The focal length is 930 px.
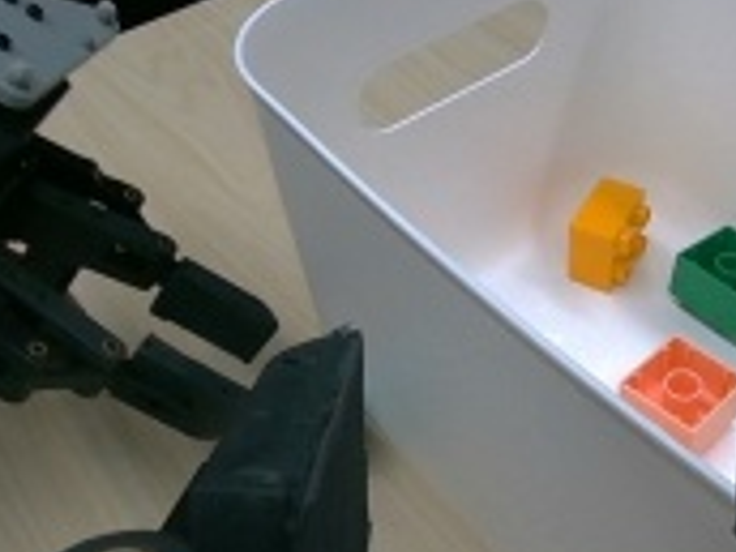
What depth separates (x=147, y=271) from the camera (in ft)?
1.064

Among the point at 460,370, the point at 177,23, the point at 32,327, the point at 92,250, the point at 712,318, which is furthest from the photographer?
the point at 177,23

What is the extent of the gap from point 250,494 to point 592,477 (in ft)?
0.432

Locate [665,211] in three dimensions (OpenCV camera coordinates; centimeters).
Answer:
(12.6, -2.7, 38.3)

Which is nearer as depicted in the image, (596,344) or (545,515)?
(545,515)

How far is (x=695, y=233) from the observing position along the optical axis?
0.375 meters

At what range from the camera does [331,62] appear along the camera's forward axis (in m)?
0.296

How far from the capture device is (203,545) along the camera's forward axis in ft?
0.232

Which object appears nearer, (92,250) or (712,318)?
(92,250)

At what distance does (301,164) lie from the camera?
23.9cm

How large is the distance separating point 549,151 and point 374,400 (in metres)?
0.133

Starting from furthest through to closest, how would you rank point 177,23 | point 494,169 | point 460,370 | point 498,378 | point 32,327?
point 177,23 > point 494,169 > point 32,327 > point 460,370 > point 498,378

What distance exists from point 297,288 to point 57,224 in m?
0.117

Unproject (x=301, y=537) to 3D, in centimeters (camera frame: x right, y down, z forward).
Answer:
(-0.5, 2.0, 7.0)

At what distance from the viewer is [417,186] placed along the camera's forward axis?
34.5 centimetres

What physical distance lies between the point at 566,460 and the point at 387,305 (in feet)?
0.226

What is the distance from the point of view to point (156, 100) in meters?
0.518

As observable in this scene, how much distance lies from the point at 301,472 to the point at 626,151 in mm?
336

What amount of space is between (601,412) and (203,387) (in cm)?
15.4

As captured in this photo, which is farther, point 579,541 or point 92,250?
point 92,250

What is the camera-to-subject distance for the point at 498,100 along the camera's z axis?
0.348 meters

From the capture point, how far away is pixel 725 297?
331mm

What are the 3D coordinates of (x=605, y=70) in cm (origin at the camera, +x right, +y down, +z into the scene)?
(9.4, -8.0, 36.2)
